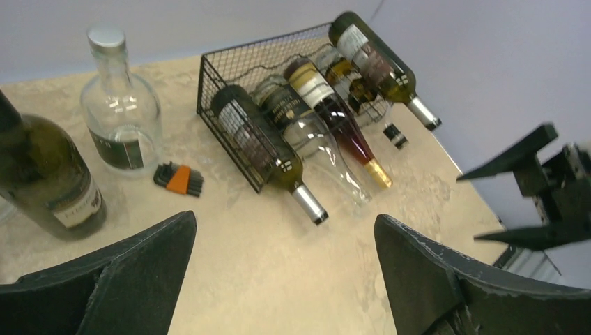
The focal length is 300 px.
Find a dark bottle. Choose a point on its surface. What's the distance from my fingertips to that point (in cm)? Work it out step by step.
Where the fingertips would meet: at (284, 218), depth: about 14.8 cm
Dark bottle: at (302, 75), depth: about 61.5 cm
Forward = object depth - fingertip depth = 61.5 - 14.8 = 46.7 cm
Right of the fingertips: about 1.4 cm
Down from the fingertips: about -21.6 cm
Distance = sqrt(forward^2 + right^2 + down^2) = sqrt(46.7^2 + 1.4^2 + (-21.6)^2) = 51.5 cm
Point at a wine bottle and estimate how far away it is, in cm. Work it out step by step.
Location: (272, 156)
Edge pixels: (219, 91), (323, 221)
Size in pixels = sqrt((323 - 219)^2 + (221 - 91)^2) = 166 px
Actual size: about 28.7 cm
Depth = focal length * actual size / size in pixels = 300 * 28.7 / 166 = 51.9 cm
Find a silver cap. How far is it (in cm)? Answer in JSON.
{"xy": [105, 34], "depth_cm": 29.6}
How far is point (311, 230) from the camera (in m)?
0.55
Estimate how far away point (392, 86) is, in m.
0.57
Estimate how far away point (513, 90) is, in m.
0.66
